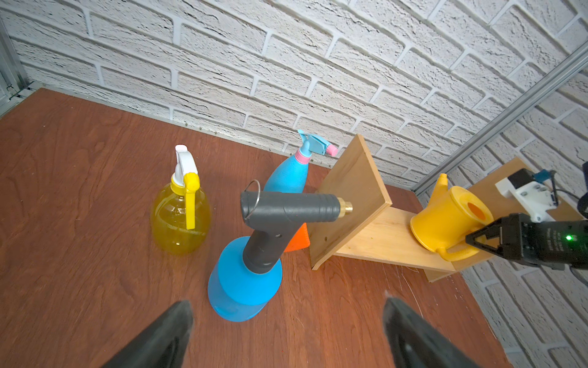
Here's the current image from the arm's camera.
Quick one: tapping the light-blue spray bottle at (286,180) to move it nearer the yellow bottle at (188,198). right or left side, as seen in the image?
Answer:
right
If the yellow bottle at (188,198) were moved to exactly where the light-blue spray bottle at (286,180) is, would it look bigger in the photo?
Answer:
no
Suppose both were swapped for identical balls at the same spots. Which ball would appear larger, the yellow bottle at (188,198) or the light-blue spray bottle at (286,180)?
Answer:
the yellow bottle
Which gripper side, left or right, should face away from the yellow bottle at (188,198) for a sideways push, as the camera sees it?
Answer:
right
